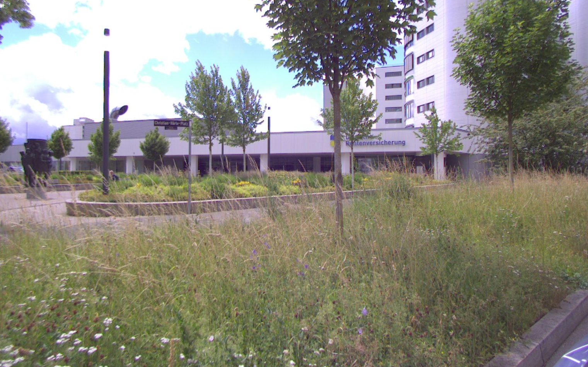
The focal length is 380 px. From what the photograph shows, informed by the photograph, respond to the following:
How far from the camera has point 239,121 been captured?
75.8 ft

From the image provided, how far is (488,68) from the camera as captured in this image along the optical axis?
11.9 metres

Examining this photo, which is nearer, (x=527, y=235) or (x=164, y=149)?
(x=527, y=235)

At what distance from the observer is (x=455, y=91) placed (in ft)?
153

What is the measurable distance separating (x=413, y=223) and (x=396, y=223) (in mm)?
289

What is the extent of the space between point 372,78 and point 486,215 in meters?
3.39

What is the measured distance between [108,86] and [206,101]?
6.74 meters

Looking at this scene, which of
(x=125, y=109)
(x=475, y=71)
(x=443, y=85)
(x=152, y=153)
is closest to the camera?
(x=475, y=71)

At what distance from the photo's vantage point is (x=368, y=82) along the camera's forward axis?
19.7 feet

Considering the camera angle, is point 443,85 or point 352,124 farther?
point 443,85

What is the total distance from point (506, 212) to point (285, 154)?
43.9 m

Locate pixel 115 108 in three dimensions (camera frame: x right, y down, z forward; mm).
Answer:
(-30481, -12229, 62857)

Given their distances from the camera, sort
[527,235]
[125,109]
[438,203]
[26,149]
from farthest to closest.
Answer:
[125,109] > [26,149] > [438,203] > [527,235]

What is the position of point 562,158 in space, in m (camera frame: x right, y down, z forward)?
(12.47, -1.17, 18.83)

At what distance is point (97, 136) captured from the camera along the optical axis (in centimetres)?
3326

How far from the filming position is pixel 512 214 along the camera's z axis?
712 centimetres

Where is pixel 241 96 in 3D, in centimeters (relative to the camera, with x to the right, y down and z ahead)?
(-308, -495, 2219)

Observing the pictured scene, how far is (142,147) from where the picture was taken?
40.6 m

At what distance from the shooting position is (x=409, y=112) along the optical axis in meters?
55.6

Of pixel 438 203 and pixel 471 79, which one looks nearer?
pixel 438 203

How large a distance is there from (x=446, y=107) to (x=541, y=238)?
147ft

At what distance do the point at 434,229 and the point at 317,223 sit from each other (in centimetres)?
209

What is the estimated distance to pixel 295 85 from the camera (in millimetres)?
6231
